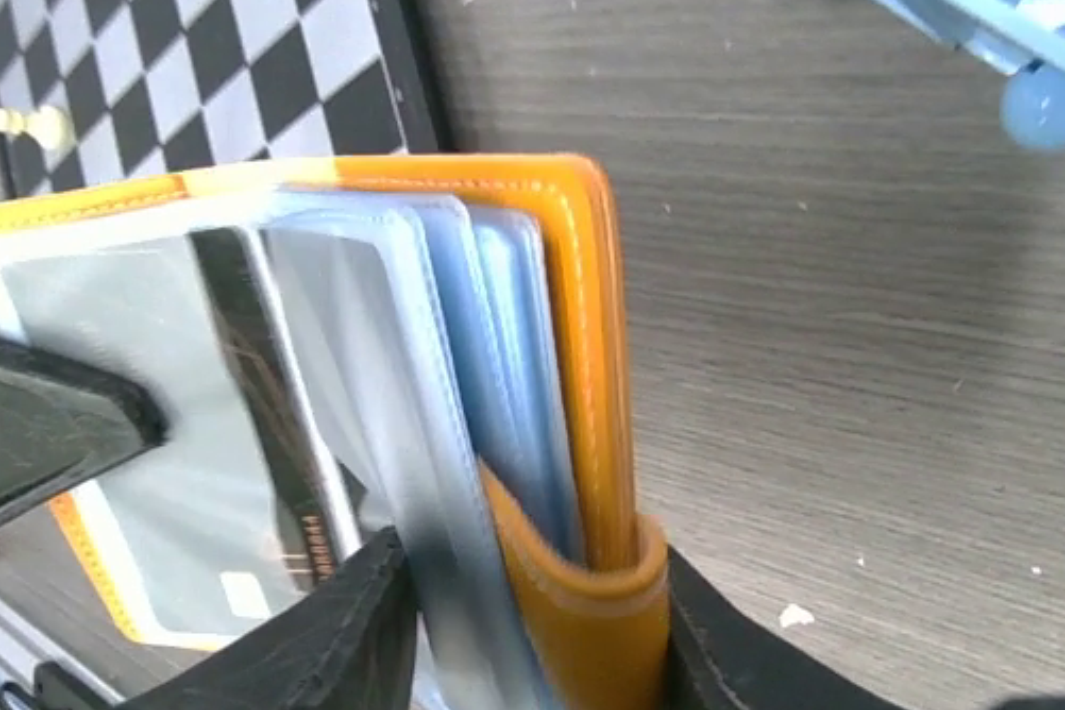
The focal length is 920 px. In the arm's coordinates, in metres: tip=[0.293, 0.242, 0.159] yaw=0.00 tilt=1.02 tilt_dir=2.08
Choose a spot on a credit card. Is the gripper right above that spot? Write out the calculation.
Credit card: pixel (294, 447)
Going straight down, the gripper lands at: (848, 489)
Gap right in the image: about -0.047 m
Gap up in the image: about 0.016 m
Image right, in the arm's axes = (cos(yaw), sin(yaw)) = (cos(0.00), sin(0.00)) = (1.000, 0.000)
Image up, in the arm's axes = (-sin(yaw), cos(yaw)) = (0.000, 1.000)
Move = gap right * image right + gap up * image up = -0.047 * (1.000, 0.000) + 0.016 * (0.000, 1.000) = (-0.047, 0.016) m
New position = tip + move = (0.293, 0.242) + (-0.047, 0.016) = (0.246, 0.258) m
Distance to move = sqrt((-0.047)^2 + 0.016^2) = 0.050 m
Lined up (within 0.02 m)? 0.050 >= 0.02, so no
